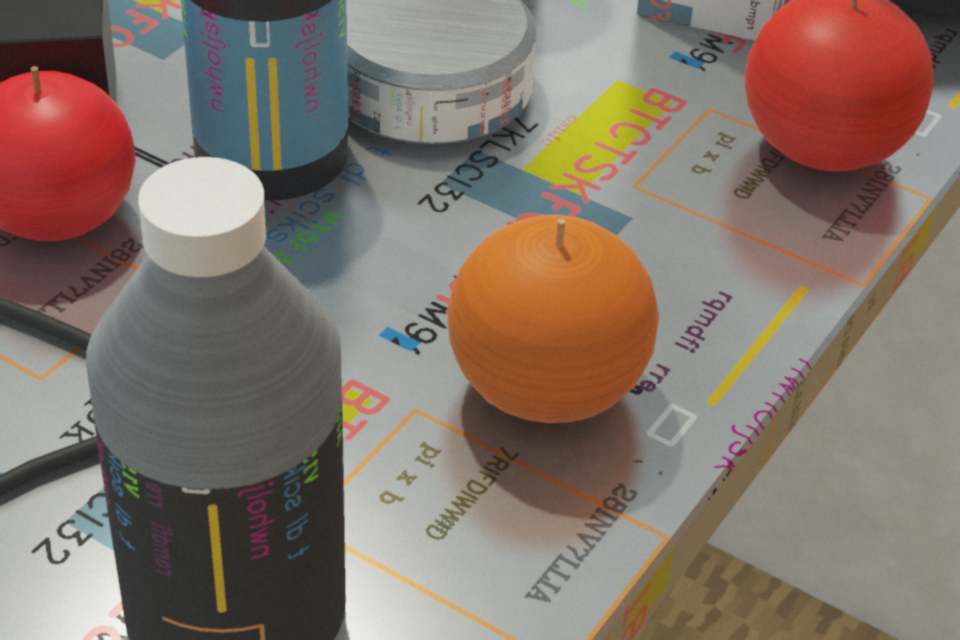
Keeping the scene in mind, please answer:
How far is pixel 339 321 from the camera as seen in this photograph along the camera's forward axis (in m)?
0.671

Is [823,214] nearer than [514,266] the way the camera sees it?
No

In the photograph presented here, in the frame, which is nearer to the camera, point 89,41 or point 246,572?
point 246,572

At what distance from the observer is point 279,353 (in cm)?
46.5

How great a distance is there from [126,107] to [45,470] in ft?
0.667

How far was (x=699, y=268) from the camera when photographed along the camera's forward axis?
699 mm

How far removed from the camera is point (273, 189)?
71.5cm

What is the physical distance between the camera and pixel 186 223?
44.3 centimetres

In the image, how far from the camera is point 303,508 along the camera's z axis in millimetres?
494

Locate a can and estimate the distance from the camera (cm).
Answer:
[438, 67], 72.7 cm

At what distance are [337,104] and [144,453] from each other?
0.267 m

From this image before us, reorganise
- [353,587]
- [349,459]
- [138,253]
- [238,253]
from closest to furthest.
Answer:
[238,253] < [353,587] < [349,459] < [138,253]

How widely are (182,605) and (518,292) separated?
155mm

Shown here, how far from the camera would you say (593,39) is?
80.7 cm

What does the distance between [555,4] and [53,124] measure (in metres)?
0.258

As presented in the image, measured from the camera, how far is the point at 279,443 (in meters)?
0.471

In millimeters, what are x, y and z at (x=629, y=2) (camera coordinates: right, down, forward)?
(67, -141, 829)

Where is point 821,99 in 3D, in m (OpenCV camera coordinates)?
(0.129, -0.083, 0.701)
